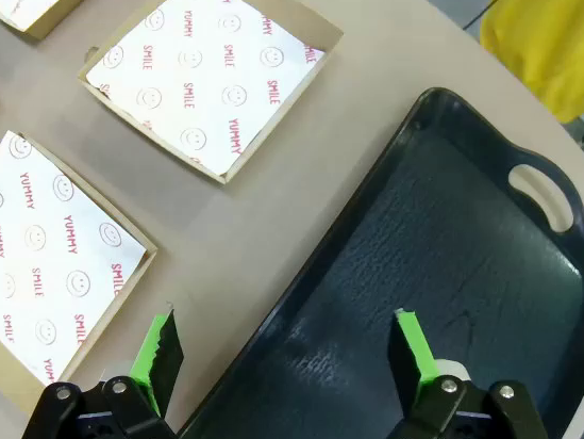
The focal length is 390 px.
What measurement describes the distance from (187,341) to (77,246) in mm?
98

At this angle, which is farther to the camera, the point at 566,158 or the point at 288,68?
the point at 566,158

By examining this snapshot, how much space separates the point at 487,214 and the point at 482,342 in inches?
3.97

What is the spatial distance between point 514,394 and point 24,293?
27.9cm

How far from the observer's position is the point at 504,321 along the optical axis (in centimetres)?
27.1

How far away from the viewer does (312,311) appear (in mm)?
248

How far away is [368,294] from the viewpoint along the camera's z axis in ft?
0.837

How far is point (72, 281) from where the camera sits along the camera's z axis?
0.745 ft

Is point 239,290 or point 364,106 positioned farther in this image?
point 364,106

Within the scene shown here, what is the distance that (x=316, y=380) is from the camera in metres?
0.240

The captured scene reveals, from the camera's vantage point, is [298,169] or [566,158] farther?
[566,158]

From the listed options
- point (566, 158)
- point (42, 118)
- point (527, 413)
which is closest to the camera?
point (527, 413)

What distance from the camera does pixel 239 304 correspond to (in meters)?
0.245

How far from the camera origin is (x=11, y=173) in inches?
8.07

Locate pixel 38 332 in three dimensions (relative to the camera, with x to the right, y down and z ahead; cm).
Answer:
(-17.3, 7.9, 21.7)

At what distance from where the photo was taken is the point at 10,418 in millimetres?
201

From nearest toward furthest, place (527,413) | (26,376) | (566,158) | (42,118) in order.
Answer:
(527,413) → (26,376) → (42,118) → (566,158)

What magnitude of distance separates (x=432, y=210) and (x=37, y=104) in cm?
31.0

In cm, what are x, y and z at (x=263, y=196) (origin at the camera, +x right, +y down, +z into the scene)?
(-1.9, -1.5, 25.9)

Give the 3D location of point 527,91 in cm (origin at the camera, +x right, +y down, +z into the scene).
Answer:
(23.8, -12.7, 32.3)

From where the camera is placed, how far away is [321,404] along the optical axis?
0.780 ft

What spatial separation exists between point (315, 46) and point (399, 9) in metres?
0.101

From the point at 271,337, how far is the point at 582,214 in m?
0.283
